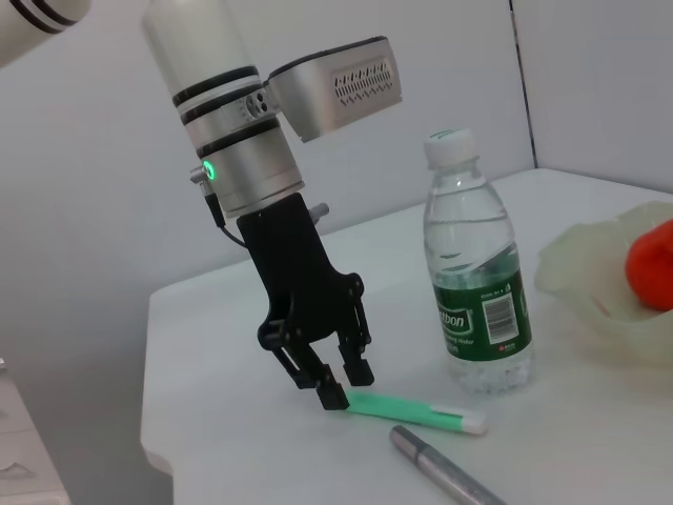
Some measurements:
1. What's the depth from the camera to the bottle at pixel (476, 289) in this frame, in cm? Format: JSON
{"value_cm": 40.8}
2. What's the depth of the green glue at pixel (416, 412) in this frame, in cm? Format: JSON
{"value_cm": 42.5}
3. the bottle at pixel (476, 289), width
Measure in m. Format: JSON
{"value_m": 0.059}
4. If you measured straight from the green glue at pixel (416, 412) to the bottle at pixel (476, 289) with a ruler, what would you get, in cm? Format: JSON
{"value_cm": 9.2}
